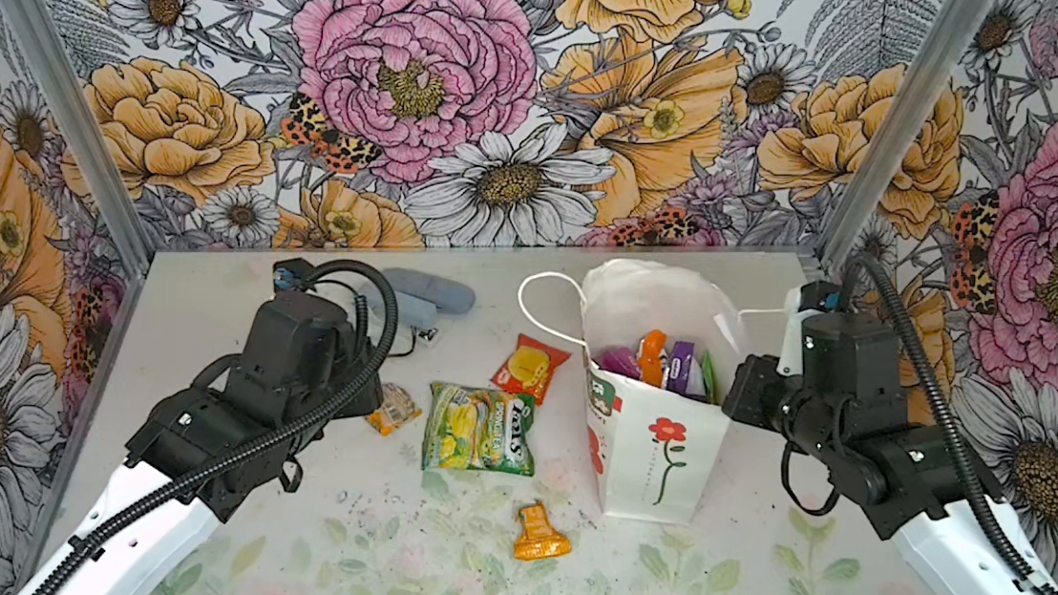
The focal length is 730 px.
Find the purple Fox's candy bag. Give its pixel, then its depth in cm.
(678, 363), 85.7 cm
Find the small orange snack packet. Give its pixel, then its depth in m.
(539, 541), 0.900 m
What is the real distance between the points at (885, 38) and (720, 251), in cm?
40.6
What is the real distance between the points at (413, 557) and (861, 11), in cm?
91.9
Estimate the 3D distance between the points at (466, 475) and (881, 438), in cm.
54.6
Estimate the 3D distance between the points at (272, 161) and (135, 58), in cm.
23.2
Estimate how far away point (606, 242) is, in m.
1.279
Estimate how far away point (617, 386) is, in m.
0.766
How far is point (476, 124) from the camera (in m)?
1.079
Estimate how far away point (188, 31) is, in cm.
96.2
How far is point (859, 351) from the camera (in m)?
0.539
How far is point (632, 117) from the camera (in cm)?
107.7
